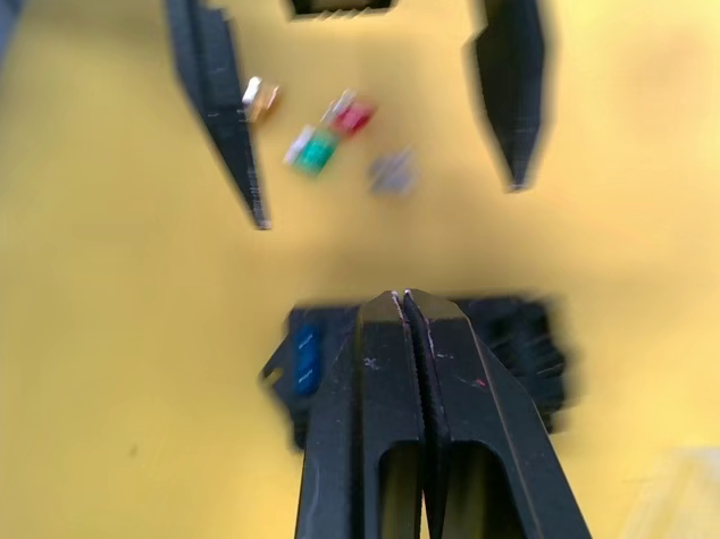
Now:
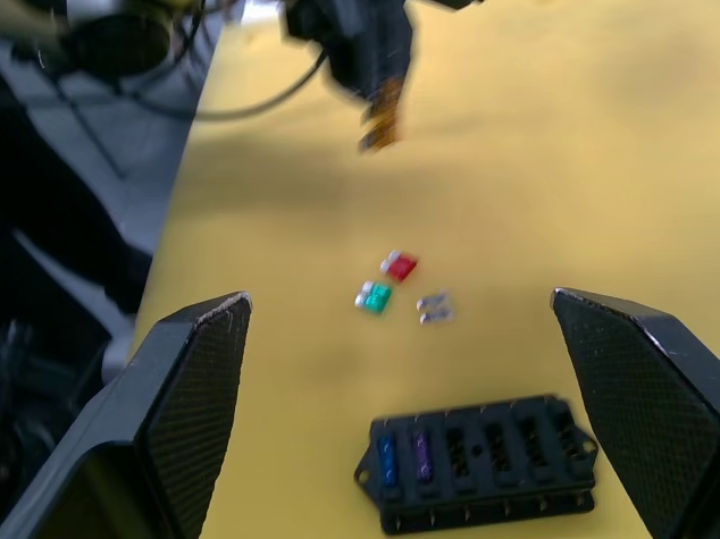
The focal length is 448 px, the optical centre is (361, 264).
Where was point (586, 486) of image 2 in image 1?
[555, 405]
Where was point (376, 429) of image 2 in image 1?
[294, 319]
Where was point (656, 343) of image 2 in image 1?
on the gripper
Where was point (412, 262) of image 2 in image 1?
[367, 113]
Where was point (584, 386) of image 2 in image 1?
on the gripper
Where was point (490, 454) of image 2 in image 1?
hidden
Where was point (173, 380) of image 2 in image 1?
on the gripper
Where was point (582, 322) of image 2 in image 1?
on the gripper
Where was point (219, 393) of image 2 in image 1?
on the gripper
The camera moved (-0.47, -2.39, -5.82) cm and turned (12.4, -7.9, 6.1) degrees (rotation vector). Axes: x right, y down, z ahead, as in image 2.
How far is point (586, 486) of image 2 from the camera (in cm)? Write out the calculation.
In image 1: (555, 405)
Lens distortion: small
With the camera's turn undone = (555, 405) rotated by (-12.4, 7.9, -6.1) degrees = (681, 508)
Disparity in x = 681 - 586 = 95 px
Pixels from centre = 681 - 361 = 320 px
Depth = (focal length * move right - pixels from centre * move ahead) / disparity = (448 * (-0.47) - 320 * (-5.82)) / 95 = (-210.56 - (-1862.4)) / 95 = 1651.84 / 95 = 17.4 cm
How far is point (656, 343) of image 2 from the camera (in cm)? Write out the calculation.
In image 1: it moves with the camera, so can't triangulate
Estimated depth ≈ 6.9 cm
